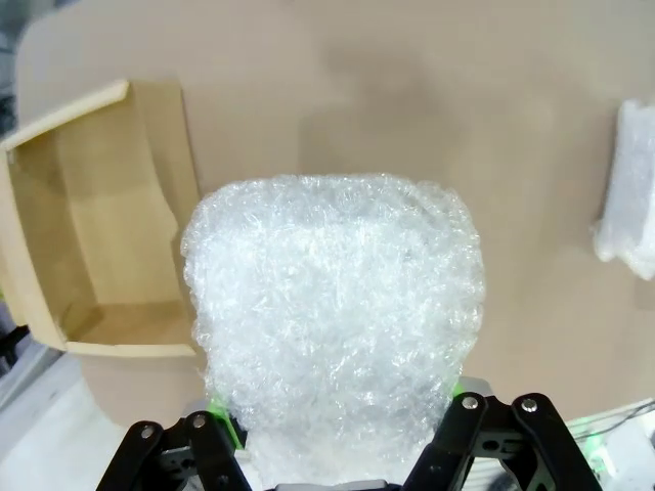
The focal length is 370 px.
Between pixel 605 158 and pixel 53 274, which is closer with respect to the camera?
pixel 605 158

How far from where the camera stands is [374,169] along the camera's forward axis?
33.7 centimetres

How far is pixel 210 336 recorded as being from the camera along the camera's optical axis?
0.353 ft

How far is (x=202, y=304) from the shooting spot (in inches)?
4.17

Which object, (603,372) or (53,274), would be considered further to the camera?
(603,372)

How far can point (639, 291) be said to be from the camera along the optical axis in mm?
352

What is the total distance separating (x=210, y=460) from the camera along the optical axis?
0.08 metres

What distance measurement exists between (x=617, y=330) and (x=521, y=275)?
186 millimetres

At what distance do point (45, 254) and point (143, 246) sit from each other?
122mm

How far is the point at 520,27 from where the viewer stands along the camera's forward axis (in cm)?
27.6

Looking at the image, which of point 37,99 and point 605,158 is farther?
point 37,99

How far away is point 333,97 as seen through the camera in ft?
1.04

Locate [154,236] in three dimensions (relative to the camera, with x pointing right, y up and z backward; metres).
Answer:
(-0.191, 0.016, -0.373)

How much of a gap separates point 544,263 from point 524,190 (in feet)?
0.28

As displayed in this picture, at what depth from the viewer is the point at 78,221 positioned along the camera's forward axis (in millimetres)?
375

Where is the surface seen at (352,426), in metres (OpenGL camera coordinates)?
(0.007, -0.054, -0.107)

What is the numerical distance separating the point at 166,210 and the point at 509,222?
12.64 inches
